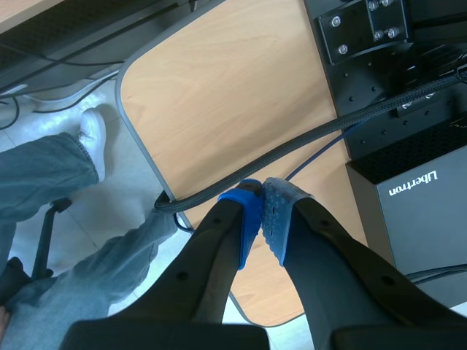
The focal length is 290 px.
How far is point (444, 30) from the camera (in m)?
0.24
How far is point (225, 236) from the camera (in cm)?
8.7
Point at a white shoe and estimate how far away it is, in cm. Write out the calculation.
Location: (90, 132)
Opposite edges: (82, 145), (104, 145)
Size in the image = 104 - 82 = 22 px
Actual size ≈ 6.9 cm
Distance from the camera = focal length · actual size / size in the image = 290 · 6.9 / 22 = 91.0 cm
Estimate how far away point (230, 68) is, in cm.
33.1
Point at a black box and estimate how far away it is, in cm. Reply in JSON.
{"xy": [416, 211], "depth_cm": 34.2}
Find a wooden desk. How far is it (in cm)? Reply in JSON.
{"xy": [219, 87], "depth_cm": 33.8}
